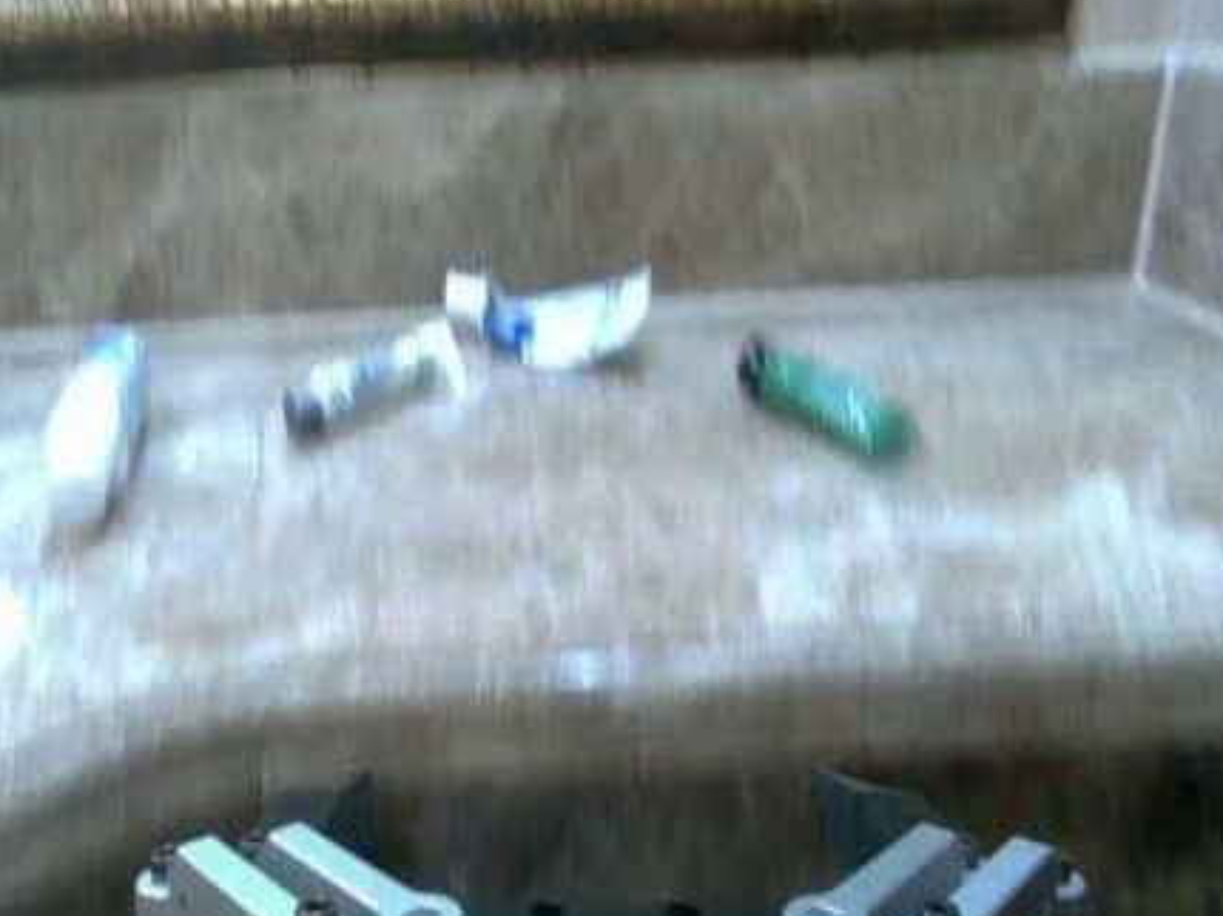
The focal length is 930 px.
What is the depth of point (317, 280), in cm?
67.3
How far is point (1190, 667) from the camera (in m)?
0.34
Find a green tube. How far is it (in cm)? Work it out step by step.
Pixel: (794, 385)
Opposite edges: (742, 356), (908, 444)
Span in pixels = √((908 - 742)² + (444 - 356)²) = 188 px
Actual span ≈ 9.9 cm
Depth = focal length · actual span / span in pixels = 930 · 9.9 / 188 = 49.0 cm
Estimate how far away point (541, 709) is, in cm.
32.4
